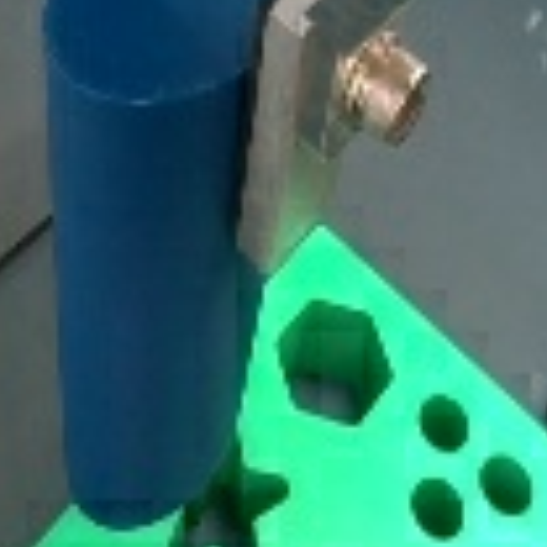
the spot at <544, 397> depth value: 45.1 centimetres.
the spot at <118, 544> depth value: 33.8 centimetres.
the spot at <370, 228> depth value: 49.5 centimetres.
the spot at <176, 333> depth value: 14.6 centimetres.
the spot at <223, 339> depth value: 15.7 centimetres.
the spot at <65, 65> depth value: 11.6 centimetres.
